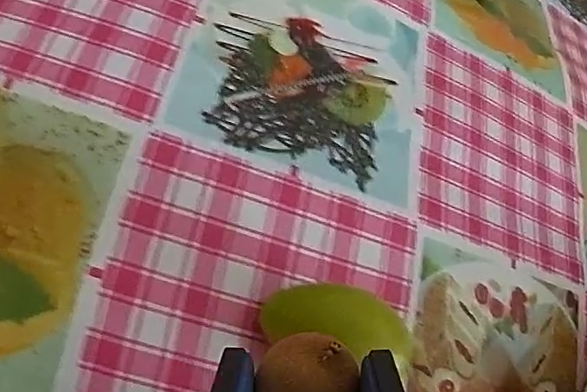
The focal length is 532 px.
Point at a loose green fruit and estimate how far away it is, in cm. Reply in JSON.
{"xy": [335, 314], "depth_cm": 17.1}
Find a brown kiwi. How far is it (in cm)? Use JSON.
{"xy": [305, 381], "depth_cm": 11.6}
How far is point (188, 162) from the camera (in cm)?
20.2
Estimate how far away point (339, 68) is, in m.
0.251
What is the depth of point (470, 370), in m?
0.224
